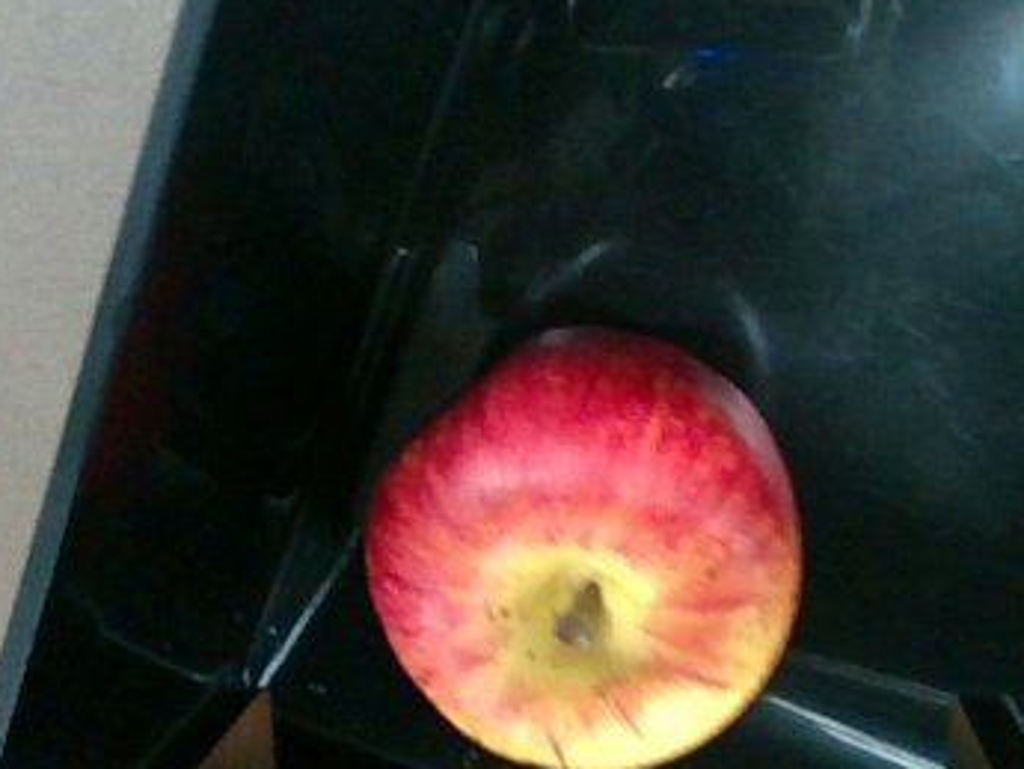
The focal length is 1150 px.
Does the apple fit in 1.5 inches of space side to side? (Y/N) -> N.
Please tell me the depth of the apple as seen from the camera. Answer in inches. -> Approximately 7 inches.
